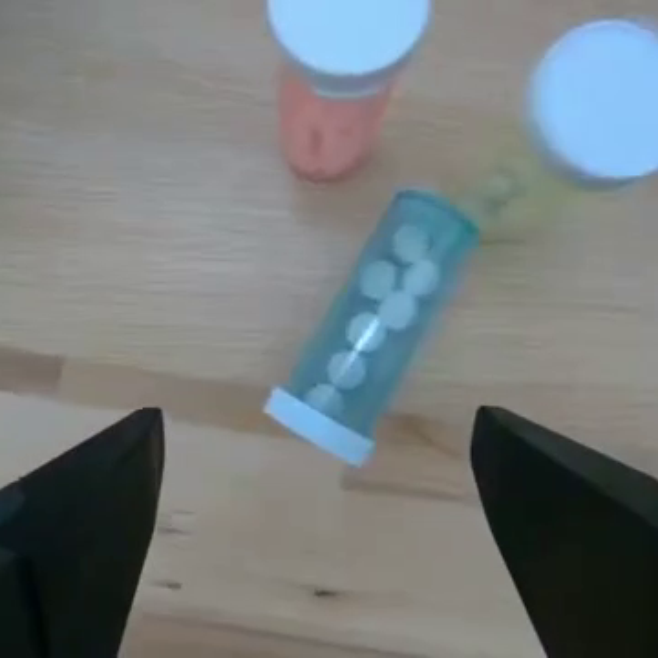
Q: After going 30 mm forward, am I still short of the orange bottle located at (346, 39)? Return a boolean.
A: False
Q: Measure how far the orange bottle located at (346, 39) sits above or below the gripper's centerline in the wrist view. Reply in plain English.
A: Jog 68 mm up.
